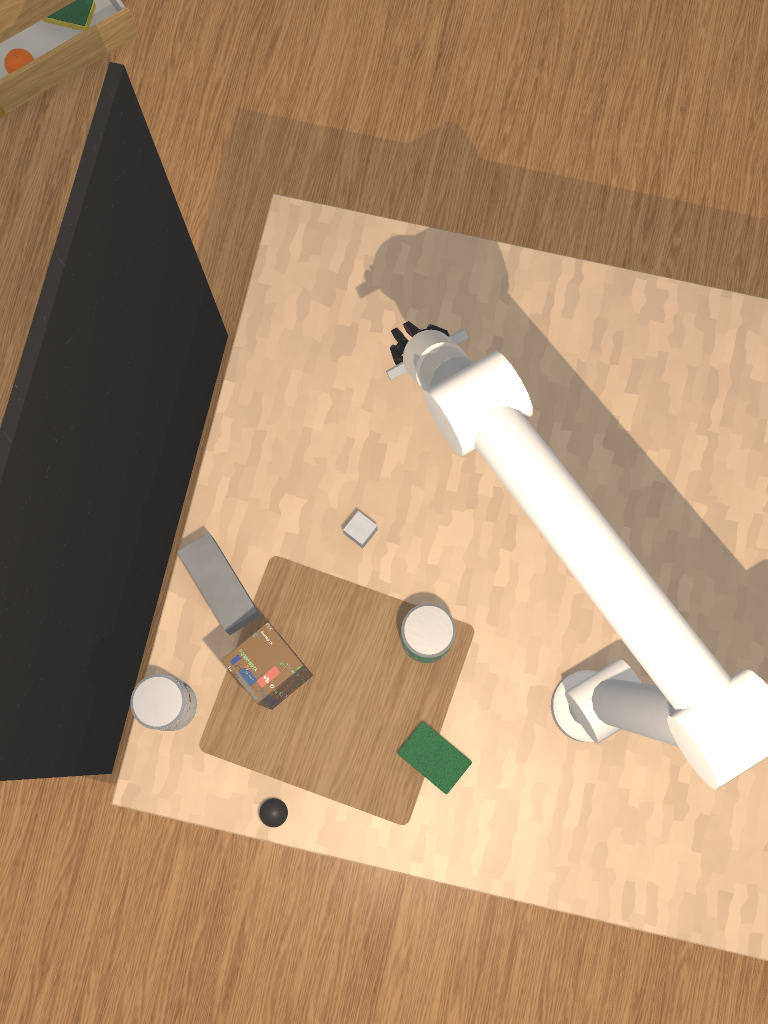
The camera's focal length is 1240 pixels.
What's the 3D distance point (194, 699) to the ball at (273, 812) (metres)? Round it.
0.2 m or so.
Based on this photo, what's the distance between the can at (427, 633) and the block at (219, 583) (metres)? Round it.
About 0.3 m apart.
What distance is the can at (427, 633) from the camera at (metres)? Round it.
Roughly 1.7 m.
I want to know how far point (684, 769) is from point (713, 709). (in metres) Round it.
Around 0.7 m, point to point.
